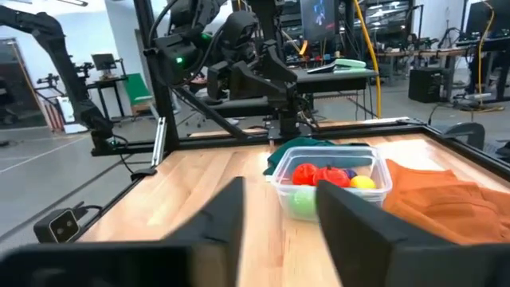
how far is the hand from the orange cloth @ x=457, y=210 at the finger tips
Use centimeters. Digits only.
32.6

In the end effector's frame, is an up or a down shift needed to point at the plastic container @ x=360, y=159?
down

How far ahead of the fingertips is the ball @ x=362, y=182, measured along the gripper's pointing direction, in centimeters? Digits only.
27.2

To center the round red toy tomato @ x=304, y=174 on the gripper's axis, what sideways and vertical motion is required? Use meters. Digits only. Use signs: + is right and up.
[0.079, -0.154]

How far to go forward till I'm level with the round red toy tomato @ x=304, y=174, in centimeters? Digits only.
32.1

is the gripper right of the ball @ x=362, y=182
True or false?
false

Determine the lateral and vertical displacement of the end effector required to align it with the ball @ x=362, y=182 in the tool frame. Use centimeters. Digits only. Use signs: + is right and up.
[16.2, -14.3]

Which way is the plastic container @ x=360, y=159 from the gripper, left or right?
right

